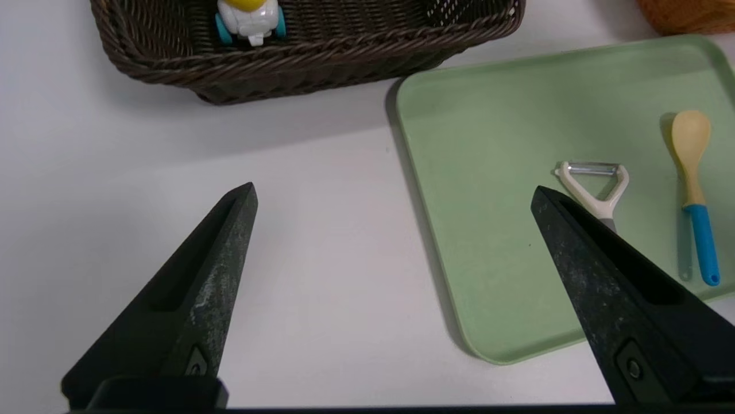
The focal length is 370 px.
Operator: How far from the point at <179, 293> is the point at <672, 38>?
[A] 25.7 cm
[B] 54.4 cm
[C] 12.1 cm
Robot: B
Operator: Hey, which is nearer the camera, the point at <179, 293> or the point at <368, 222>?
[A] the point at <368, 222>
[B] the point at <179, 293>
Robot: B
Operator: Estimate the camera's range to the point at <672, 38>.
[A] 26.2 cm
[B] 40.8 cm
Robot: B
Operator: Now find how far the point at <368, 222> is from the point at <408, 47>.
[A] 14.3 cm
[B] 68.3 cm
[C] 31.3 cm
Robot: A
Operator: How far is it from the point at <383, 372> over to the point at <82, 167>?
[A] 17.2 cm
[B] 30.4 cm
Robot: B
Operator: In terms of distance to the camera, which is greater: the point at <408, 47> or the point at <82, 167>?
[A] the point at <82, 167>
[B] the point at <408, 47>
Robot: A
